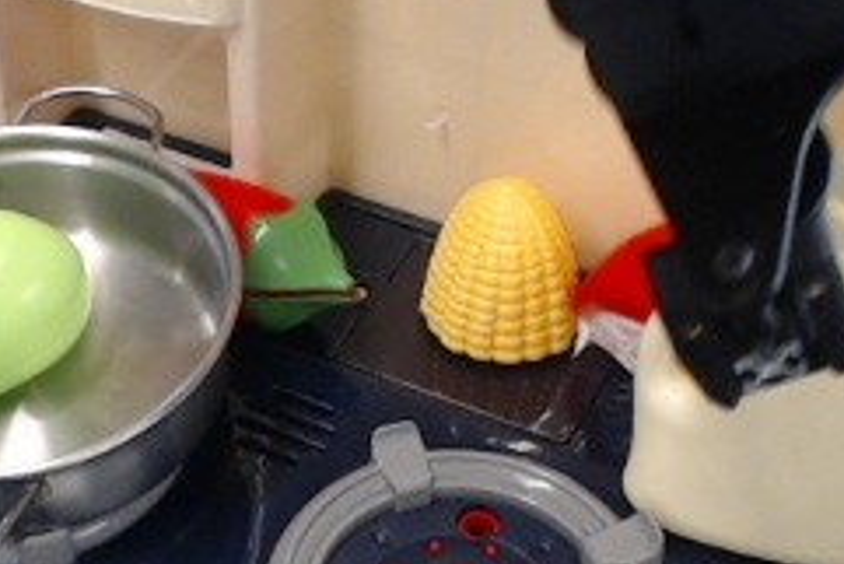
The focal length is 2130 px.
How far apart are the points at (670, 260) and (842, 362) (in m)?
0.044
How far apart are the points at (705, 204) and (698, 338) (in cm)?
2.7
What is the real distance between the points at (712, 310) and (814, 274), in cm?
1.6
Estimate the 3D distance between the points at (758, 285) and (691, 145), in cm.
2.7
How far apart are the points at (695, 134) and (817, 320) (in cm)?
3.8
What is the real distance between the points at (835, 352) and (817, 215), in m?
0.033
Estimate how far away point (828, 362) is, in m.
0.367
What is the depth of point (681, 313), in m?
0.329
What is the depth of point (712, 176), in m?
0.318
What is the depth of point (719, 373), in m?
0.351
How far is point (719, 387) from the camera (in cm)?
35.5
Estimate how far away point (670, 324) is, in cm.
33.2
